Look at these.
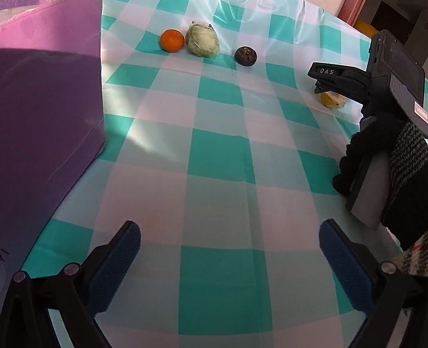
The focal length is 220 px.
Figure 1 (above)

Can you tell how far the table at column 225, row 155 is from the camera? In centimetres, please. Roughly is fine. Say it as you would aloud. nineteen centimetres
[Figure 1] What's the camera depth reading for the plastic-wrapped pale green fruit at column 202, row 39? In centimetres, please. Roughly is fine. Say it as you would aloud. thirty centimetres
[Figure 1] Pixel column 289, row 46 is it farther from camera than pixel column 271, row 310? yes
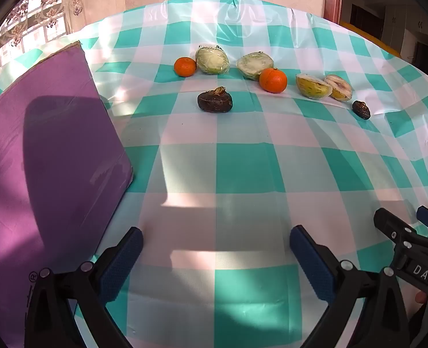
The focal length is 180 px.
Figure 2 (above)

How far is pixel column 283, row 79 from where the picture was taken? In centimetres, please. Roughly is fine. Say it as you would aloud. twenty-two centimetres
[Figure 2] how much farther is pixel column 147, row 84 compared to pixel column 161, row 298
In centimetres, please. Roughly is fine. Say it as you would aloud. eighteen centimetres
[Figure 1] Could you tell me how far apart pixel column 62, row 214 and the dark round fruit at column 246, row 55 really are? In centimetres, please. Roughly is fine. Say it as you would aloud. thirty-five centimetres
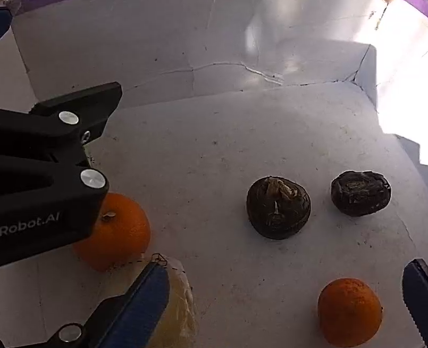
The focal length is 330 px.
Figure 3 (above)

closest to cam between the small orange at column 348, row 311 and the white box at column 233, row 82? the small orange
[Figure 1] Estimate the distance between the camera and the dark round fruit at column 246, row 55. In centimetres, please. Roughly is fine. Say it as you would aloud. thirty-three centimetres
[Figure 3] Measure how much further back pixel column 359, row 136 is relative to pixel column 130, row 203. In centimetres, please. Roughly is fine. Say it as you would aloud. seven centimetres
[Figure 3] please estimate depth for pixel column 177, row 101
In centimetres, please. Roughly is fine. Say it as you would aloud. twenty-seven centimetres
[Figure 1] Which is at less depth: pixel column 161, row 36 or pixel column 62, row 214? pixel column 62, row 214
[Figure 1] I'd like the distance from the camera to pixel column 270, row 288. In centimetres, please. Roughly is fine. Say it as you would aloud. twelve centimetres
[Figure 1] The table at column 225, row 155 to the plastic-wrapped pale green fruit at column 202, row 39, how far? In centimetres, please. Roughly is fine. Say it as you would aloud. twenty-two centimetres
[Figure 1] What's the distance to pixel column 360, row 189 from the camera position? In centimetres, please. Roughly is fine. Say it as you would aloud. sixteen centimetres
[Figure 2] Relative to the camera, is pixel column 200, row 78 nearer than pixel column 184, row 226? no
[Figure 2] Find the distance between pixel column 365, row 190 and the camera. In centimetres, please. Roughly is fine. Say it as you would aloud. thirteen centimetres
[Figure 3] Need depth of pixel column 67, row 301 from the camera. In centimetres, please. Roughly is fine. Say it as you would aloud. seventeen centimetres
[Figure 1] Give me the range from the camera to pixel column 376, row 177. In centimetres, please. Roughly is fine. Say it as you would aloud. fourteen centimetres
